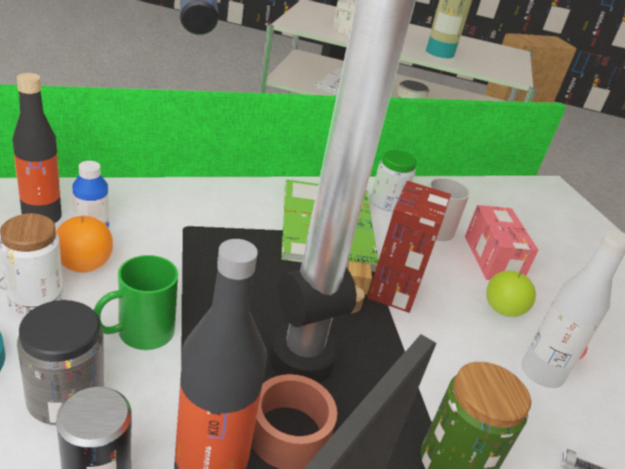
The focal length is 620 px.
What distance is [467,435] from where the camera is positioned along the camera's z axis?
2.102ft

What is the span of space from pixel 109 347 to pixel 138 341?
1.50 inches

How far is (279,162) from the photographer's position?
125.8 cm

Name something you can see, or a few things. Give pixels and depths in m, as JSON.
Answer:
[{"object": "cube", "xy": [361, 274], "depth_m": 0.926}, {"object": "mug", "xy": [144, 309], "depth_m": 0.738}, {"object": "jar", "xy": [31, 261], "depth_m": 0.732}]

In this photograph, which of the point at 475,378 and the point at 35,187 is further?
the point at 35,187

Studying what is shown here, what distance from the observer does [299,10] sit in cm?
176.4

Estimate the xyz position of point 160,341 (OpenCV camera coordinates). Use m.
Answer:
(-0.193, 0.135, 0.780)

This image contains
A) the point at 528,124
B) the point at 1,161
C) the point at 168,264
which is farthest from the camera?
the point at 528,124

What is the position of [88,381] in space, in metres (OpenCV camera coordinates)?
(-0.238, 0.156, 0.647)

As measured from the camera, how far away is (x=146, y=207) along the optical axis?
1.032 m

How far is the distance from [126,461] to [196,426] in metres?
0.083

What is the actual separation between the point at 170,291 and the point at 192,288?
0.141 meters

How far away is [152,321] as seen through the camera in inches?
29.62

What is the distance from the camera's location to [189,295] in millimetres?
874

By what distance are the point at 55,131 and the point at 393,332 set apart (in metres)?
0.687

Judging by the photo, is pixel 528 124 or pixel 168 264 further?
pixel 528 124

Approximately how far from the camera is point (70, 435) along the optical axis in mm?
527

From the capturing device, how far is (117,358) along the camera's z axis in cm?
76.0
